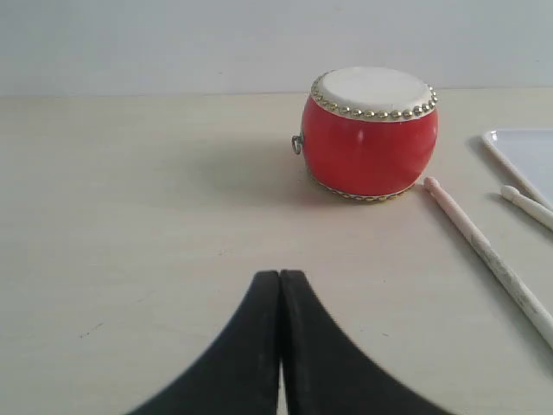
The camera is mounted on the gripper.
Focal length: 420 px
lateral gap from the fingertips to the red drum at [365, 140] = Right by 8.1 cm
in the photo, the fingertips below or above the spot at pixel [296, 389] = Above
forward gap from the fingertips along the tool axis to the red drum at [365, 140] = 27.6 cm
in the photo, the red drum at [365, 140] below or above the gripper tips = Above
